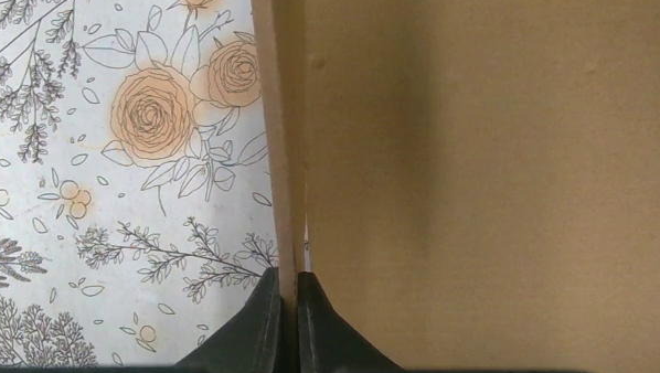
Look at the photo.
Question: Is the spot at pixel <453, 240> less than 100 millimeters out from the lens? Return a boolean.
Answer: False

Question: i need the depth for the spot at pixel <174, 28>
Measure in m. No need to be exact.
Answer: 0.20 meters

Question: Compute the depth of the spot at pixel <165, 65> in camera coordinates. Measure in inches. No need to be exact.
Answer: 8 inches

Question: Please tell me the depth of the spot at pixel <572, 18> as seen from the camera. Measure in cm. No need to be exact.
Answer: 16 centimeters

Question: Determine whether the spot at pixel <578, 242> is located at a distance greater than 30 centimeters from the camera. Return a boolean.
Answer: False

